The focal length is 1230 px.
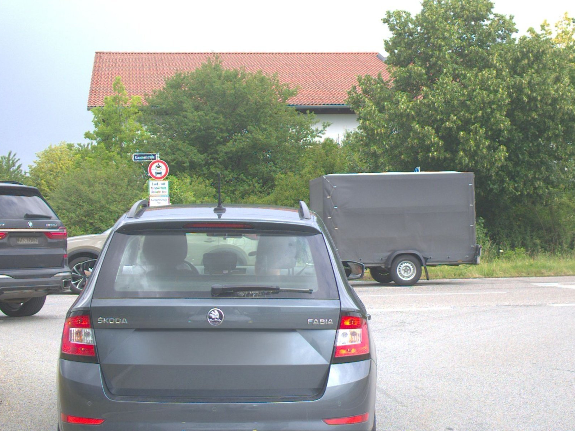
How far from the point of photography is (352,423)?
5.70 meters

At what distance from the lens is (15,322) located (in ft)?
52.6

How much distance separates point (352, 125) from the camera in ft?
176

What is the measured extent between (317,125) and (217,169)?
412 centimetres

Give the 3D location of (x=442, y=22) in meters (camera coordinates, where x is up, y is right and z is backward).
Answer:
(5.74, 4.64, -36.77)

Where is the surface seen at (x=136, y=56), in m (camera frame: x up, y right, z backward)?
(8.08, -7.78, -63.27)

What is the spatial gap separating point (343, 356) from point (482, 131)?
3075 cm

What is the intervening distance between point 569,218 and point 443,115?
24.1 feet

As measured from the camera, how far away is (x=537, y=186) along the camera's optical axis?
1455 inches

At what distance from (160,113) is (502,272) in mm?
18454

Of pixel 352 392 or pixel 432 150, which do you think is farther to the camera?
pixel 432 150

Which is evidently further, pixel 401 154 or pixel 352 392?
pixel 401 154

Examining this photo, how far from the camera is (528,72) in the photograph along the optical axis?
120ft

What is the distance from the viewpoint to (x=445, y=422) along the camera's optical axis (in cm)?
831

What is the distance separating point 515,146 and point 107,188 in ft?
46.2

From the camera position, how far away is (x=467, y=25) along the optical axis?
36543 millimetres

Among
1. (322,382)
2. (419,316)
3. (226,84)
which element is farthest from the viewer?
(226,84)

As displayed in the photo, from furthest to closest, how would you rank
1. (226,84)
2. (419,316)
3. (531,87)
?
(226,84)
(531,87)
(419,316)

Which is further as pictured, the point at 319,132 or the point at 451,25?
the point at 319,132

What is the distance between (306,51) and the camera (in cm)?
6591

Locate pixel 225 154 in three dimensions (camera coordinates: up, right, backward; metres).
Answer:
(2.10, -2.16, -42.66)

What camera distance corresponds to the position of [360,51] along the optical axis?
6608cm

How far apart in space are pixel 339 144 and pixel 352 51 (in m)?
23.0
